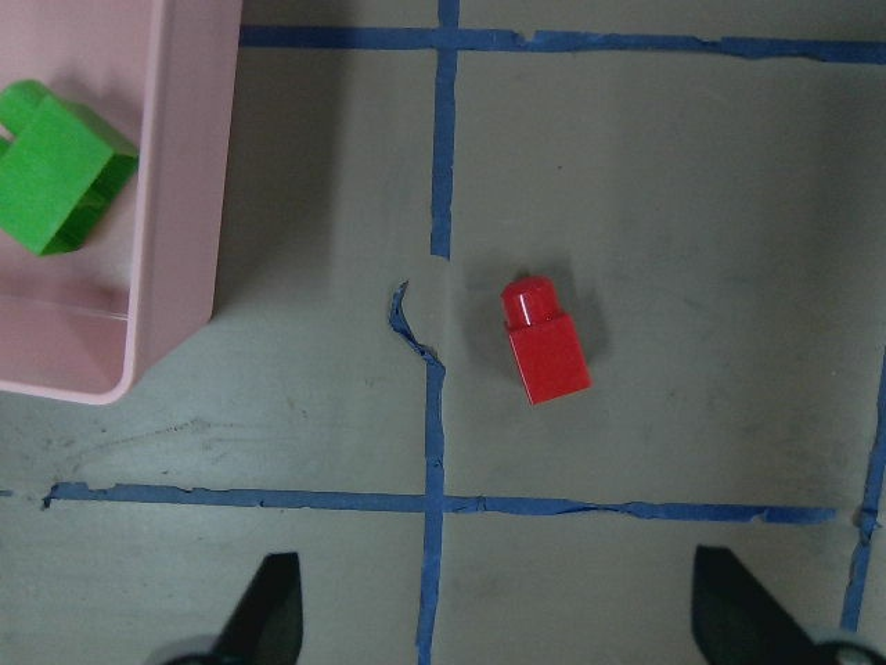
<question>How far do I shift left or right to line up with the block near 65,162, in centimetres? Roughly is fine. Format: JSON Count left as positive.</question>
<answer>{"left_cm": 18}</answer>
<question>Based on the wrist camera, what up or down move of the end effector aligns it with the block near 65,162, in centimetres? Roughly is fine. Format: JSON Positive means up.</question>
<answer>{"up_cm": 12}</answer>
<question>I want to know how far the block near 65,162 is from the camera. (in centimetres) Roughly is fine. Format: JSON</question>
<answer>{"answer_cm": 28}</answer>
